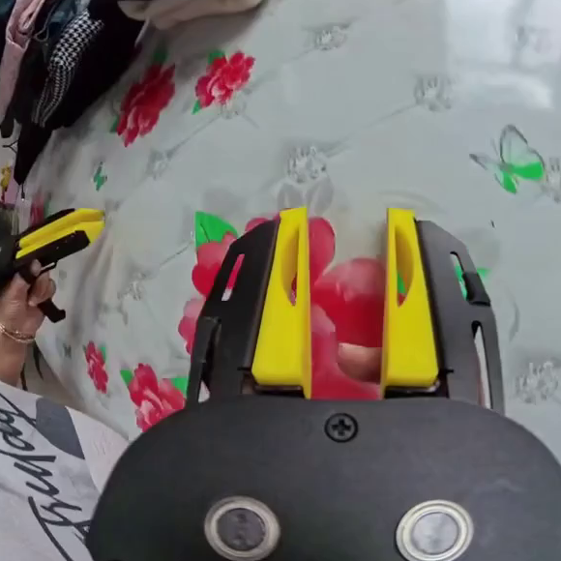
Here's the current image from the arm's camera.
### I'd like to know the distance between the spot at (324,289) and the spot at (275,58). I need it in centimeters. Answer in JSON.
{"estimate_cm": 20.3}

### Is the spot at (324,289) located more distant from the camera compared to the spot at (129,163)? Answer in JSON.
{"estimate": false}

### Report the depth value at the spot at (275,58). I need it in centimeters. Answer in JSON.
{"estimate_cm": 18.8}

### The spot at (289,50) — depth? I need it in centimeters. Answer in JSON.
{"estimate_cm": 18.1}

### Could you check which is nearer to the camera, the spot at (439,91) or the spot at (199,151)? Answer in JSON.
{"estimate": "spot at (439,91)"}

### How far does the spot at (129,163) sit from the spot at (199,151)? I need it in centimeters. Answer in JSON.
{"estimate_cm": 13.0}

